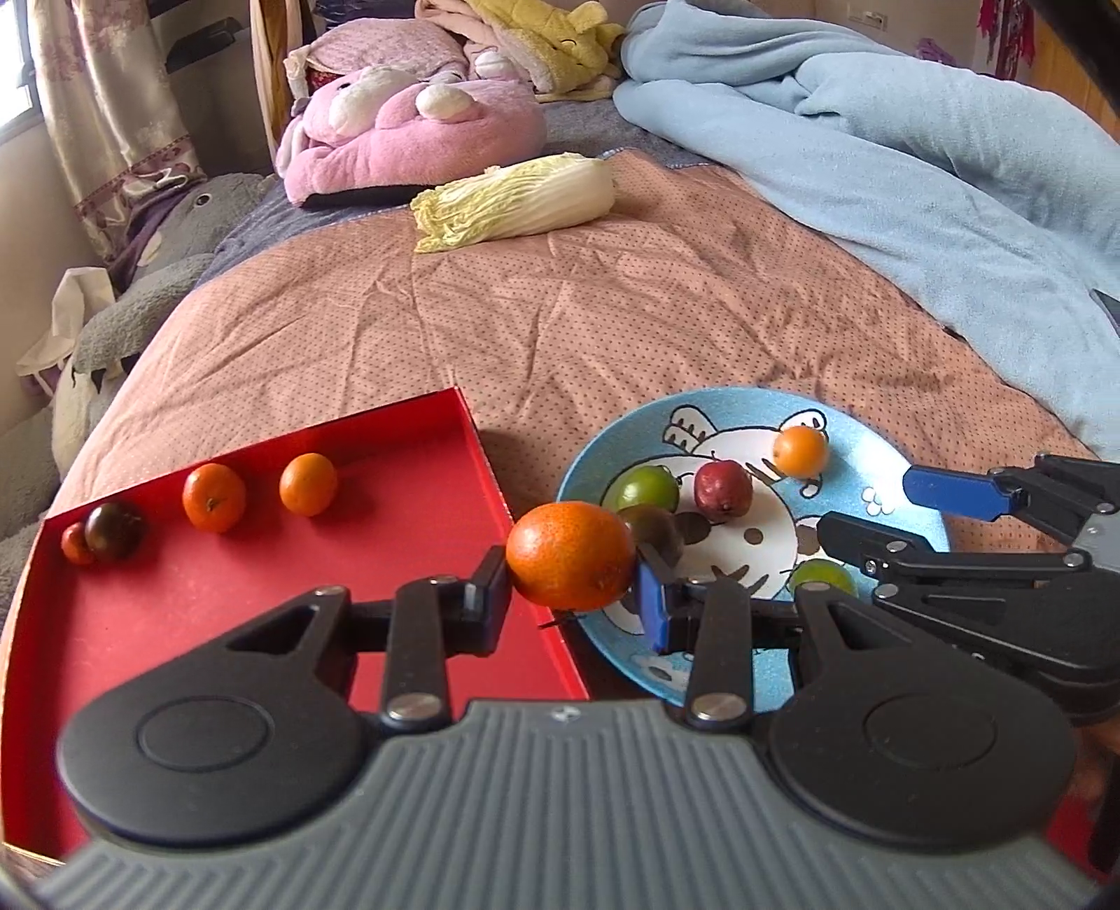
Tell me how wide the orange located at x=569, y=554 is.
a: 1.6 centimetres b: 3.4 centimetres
b
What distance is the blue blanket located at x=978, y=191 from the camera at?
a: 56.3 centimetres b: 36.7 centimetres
b
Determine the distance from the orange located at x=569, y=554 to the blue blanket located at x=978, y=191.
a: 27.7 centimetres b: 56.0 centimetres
b
